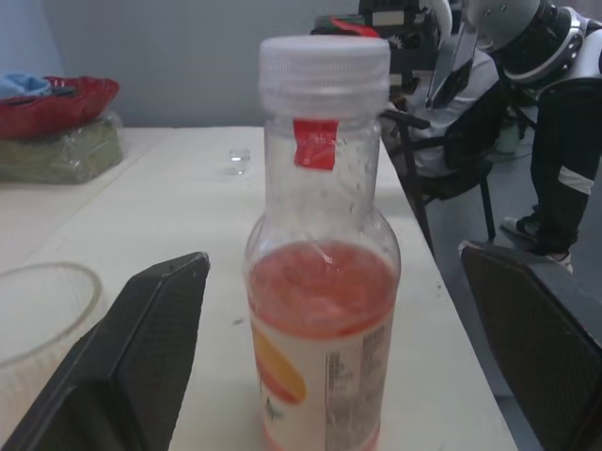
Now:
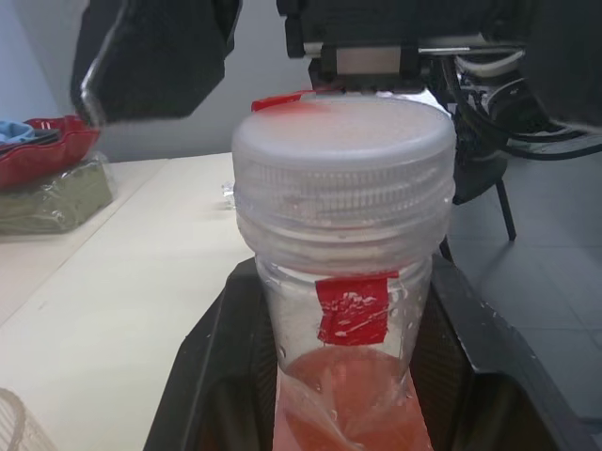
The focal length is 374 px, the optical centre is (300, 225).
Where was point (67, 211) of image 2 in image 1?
[83, 163]
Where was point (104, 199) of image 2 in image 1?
[115, 158]
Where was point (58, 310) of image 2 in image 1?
[80, 245]
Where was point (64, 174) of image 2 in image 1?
[80, 129]
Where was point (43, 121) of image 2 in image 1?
[57, 80]
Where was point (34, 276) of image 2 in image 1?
[54, 217]
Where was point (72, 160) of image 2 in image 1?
[88, 117]
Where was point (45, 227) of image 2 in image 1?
[61, 177]
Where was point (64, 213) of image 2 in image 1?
[81, 164]
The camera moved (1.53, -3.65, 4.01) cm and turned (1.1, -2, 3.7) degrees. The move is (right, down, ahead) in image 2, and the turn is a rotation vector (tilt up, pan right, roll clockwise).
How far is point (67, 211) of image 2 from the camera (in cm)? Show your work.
Same point in image 1: (83, 163)
Lens distortion: small
Without the rotation = (83, 163) rotated by (-1.1, 2, -3.7) degrees = (97, 185)
Disparity in x = 97 − 67 = 30 px
Pixels from centre = 97 − 300 = -203 px
Depth = (focal length × move right − pixels from centre × move ahead) / disparity = (374 × 1.53 − (-203) × 4.01) / 30 = (572.22 − (-814.03)) / 30 = 1386.25 / 30 = 46.2 cm
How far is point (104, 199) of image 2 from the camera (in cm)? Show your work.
Same point in image 1: (115, 158)
Lens distortion: small
Without the rotation = (115, 158) rotated by (-1.1, 2, -3.7) degrees = (128, 178)
Disparity in x = 128 − 104 = 24 px
Pixels from centre = 128 − 300 = -172 px
Depth = (focal length × move right − pixels from centre × move ahead) / disparity = (374 × 1.53 − (-172) × 4.01) / 24 = (572.22 − (-689.72)) / 24 = 1261.94 / 24 = 52.6 cm
